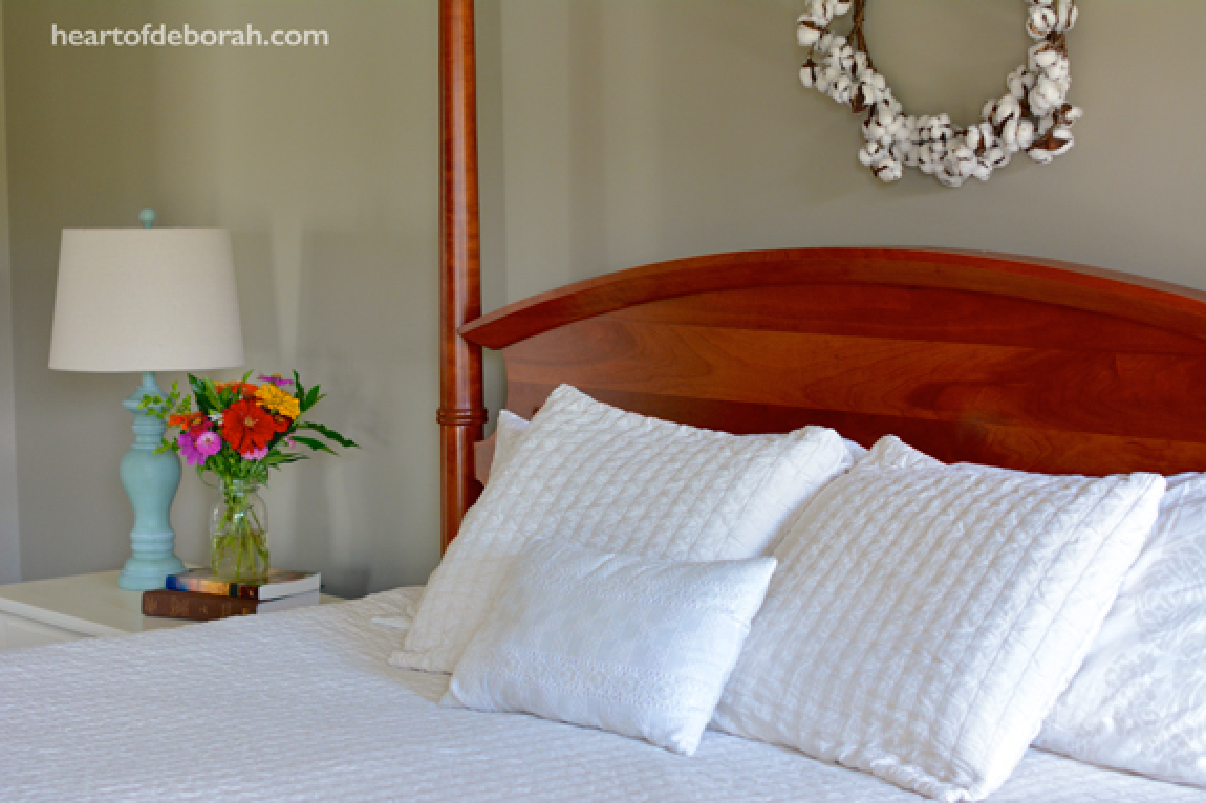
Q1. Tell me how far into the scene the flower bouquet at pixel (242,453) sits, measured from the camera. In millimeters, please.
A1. Approx. 3183 millimeters.

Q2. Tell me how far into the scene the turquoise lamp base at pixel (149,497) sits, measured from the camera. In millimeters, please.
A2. Approx. 3407 millimeters.

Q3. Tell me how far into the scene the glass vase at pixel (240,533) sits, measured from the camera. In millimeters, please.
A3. Approx. 3251 millimeters.

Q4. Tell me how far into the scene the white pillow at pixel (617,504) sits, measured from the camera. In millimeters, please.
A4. Approx. 2567 millimeters.

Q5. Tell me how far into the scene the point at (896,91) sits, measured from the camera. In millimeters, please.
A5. Approx. 2695 millimeters.

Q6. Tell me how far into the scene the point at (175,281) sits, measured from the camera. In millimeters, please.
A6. Approx. 3246 millimeters.

